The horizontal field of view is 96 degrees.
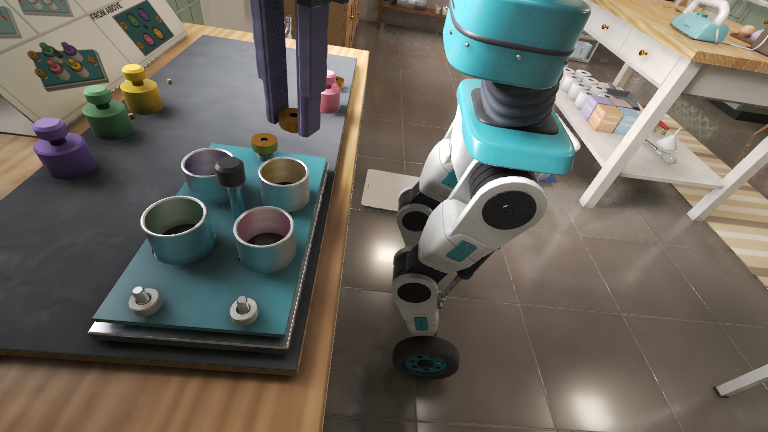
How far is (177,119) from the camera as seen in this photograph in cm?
50.2

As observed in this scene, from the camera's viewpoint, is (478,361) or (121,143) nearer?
(121,143)

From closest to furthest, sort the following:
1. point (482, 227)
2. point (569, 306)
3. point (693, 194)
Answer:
point (482, 227)
point (569, 306)
point (693, 194)

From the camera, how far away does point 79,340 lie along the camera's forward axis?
27.1cm

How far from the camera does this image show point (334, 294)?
1.138 feet

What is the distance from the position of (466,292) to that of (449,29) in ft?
3.53

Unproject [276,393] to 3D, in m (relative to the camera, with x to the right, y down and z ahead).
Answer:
(-0.085, 0.141, 0.275)

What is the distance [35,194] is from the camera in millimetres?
368

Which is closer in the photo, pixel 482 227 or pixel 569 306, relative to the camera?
pixel 482 227

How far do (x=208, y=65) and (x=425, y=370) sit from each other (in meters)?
1.02

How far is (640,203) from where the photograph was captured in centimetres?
207.6

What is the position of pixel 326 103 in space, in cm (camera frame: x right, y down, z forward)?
(-9.3, -18.1, 56.0)

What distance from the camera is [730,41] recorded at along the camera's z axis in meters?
1.57

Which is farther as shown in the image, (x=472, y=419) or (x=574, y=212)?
(x=574, y=212)

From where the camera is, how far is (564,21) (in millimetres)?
481

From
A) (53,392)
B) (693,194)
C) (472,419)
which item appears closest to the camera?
(53,392)

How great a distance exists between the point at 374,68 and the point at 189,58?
8.268ft

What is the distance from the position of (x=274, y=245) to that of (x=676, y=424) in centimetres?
154.1

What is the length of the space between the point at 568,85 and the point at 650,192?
35.88 inches

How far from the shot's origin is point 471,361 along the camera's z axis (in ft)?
4.01

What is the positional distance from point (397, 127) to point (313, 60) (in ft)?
6.79

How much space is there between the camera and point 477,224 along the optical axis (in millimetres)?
690

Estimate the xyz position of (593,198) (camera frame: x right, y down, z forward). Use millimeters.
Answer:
(1156, -97, 1917)
